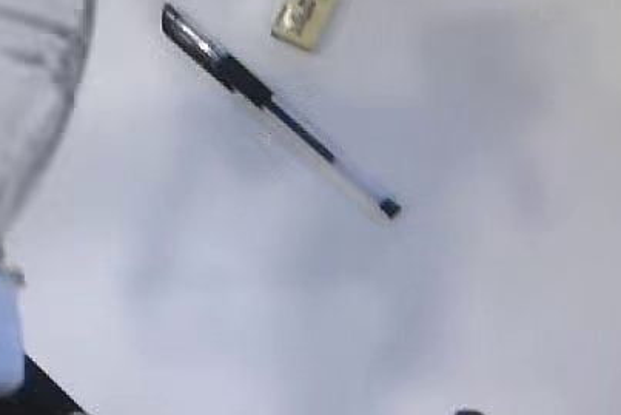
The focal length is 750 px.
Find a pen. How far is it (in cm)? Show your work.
Pixel: (187, 36)
Opposite edges: (162, 13), (395, 217)
Size in pixels = sqrt((395 - 162)**2 + (217 - 13)**2) = 310 px
Real size ~ 14.9 cm
Depth = focal length * real size / size in pixels = 750 * 14.9 / 310 = 36.0 cm
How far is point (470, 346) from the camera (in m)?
0.358
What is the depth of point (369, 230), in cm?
36.3
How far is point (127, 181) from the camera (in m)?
0.372
